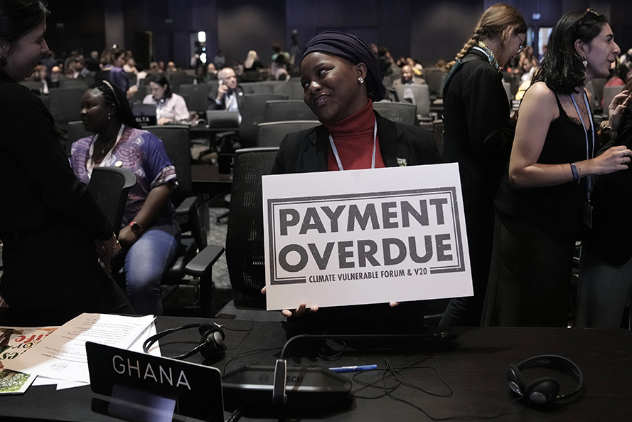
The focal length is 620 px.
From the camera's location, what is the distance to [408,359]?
1.32 meters

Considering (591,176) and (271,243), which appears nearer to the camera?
(271,243)

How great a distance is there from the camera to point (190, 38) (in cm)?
1988

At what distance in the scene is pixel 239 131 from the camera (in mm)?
5498

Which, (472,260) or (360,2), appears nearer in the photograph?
(472,260)

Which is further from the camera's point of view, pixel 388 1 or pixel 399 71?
pixel 388 1

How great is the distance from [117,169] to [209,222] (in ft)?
9.60

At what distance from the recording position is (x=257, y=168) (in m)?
2.28

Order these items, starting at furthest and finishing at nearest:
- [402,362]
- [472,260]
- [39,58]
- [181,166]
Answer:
[181,166]
[472,260]
[39,58]
[402,362]

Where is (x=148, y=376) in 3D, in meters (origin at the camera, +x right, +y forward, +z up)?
(-0.31, 1.14, -0.30)

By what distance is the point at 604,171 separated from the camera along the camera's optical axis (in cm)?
188

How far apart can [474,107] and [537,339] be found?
127 cm

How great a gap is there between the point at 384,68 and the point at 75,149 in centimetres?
675

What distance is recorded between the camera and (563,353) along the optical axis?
1.32 metres

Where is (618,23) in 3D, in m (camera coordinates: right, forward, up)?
(8.87, 18.06, 5.49)

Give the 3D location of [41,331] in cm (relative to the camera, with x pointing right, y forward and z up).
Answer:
(-64, 147, -28)

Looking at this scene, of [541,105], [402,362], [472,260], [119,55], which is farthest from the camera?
[119,55]

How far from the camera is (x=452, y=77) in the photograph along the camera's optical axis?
259 centimetres

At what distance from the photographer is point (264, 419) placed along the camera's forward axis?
1116 millimetres

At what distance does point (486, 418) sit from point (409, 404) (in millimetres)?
139

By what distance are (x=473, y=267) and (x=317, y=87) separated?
151 centimetres

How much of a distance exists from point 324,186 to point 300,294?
24cm

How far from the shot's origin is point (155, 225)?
2.89 meters
